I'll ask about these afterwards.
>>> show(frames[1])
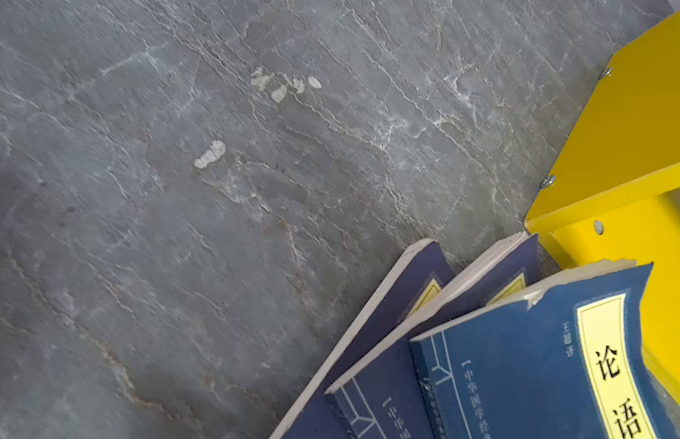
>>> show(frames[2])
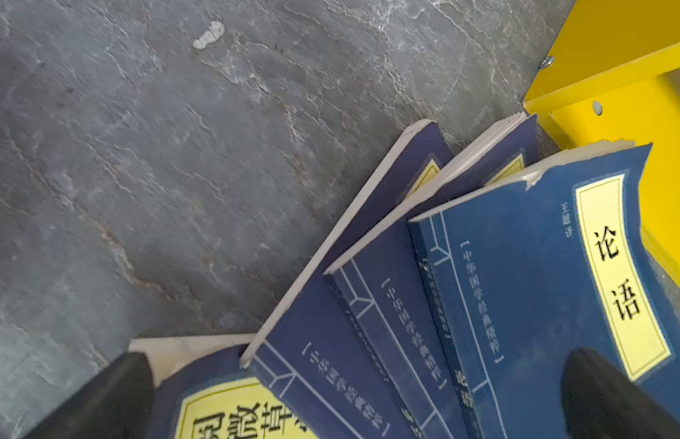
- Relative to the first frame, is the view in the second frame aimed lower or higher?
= lower
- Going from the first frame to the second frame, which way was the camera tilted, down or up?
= down
